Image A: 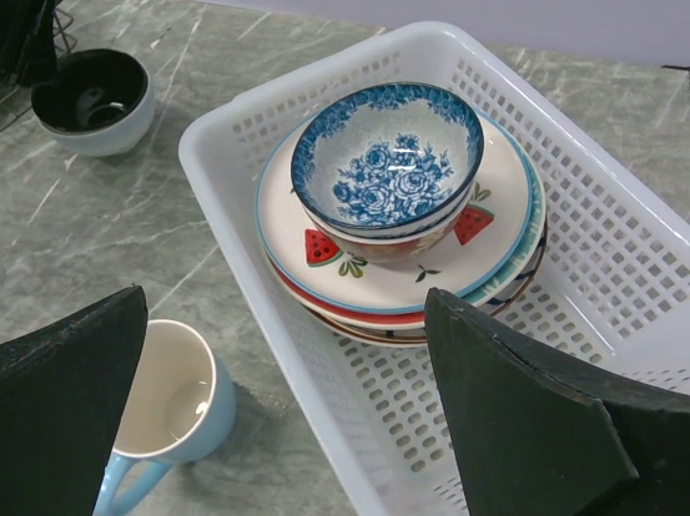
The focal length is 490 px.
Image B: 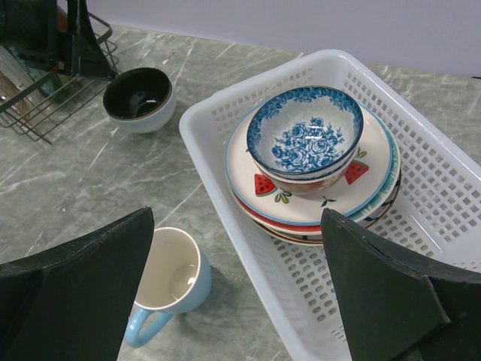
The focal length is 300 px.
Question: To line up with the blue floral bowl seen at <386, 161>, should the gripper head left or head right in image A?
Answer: Right

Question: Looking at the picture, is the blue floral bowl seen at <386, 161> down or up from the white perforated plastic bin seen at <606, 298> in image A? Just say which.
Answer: Up

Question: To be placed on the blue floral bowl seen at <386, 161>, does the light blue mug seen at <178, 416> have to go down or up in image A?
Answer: Up

